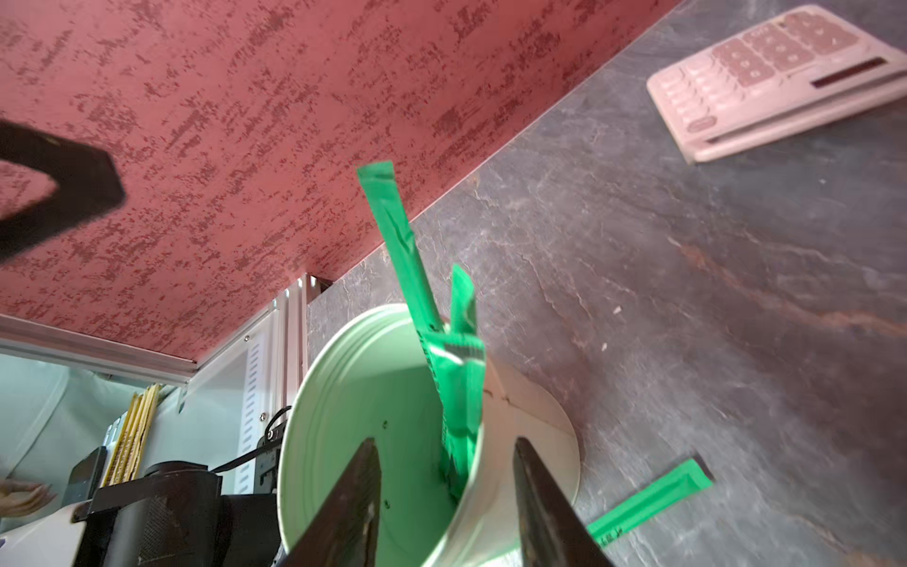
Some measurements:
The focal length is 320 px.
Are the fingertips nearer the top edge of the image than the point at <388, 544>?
Yes.
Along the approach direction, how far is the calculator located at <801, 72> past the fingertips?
About 20 cm.
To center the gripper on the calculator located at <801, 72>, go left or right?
I'd say right.
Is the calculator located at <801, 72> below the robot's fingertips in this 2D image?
No.
